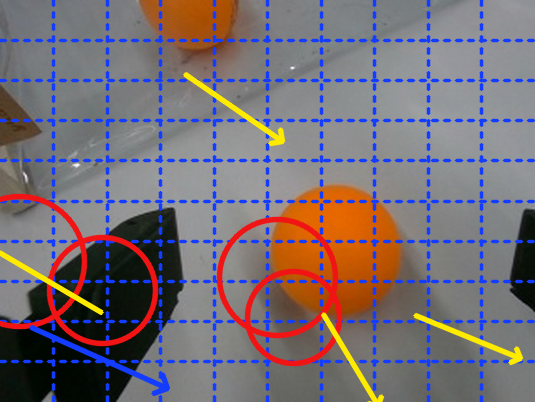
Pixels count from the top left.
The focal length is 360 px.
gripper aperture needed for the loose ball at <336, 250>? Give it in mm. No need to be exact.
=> 39 millimeters
